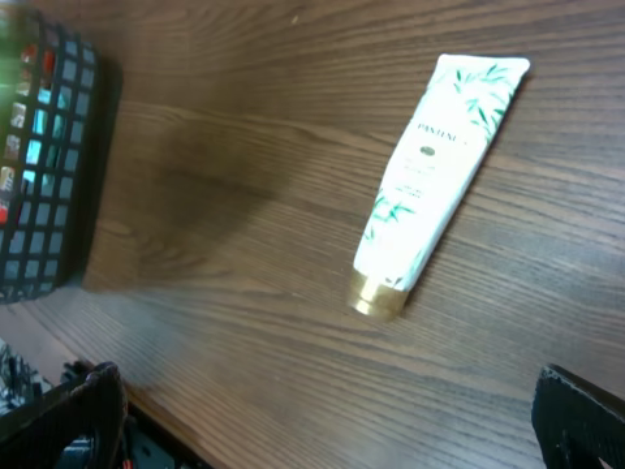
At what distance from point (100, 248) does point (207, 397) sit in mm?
271

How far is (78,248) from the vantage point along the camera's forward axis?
58.7 centimetres

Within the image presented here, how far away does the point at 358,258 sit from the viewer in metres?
0.328

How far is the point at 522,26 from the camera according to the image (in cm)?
31.0

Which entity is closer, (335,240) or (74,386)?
(74,386)

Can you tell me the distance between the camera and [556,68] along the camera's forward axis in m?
0.295

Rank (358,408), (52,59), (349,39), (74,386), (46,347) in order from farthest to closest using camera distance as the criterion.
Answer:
(46,347), (52,59), (349,39), (358,408), (74,386)

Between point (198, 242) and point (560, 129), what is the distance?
37.0 cm

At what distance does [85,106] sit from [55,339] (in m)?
0.346

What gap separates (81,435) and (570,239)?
30.2 cm

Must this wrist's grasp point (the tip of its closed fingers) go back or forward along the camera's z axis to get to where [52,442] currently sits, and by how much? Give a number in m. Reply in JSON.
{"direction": "back", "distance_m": 0.022}

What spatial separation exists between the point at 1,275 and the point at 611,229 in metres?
0.615

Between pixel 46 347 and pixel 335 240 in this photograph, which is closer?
pixel 335 240

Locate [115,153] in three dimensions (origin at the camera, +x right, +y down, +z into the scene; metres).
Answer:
(-0.270, -0.112, 0.586)

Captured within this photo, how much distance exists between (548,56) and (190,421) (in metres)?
0.486

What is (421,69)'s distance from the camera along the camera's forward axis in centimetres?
35.2

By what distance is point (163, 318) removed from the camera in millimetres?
507

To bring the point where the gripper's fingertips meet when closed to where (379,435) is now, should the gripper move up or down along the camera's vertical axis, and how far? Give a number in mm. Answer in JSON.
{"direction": "down", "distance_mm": 133}

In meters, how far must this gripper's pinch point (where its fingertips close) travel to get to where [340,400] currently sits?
0.299

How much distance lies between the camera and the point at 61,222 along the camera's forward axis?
55.6 cm

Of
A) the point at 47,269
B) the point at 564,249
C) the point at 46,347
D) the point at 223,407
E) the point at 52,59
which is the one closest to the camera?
the point at 564,249

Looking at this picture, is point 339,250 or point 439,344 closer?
point 439,344

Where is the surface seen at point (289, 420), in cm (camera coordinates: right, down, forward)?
(-2.1, 17.5, 39.9)

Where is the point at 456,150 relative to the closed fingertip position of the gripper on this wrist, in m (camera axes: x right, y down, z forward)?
(0.101, -0.095, 0.206)

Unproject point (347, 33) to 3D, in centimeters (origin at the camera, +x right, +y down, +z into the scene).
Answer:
(3.3, -19.0, 39.5)

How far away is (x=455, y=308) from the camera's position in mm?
323

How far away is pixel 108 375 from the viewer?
91 mm
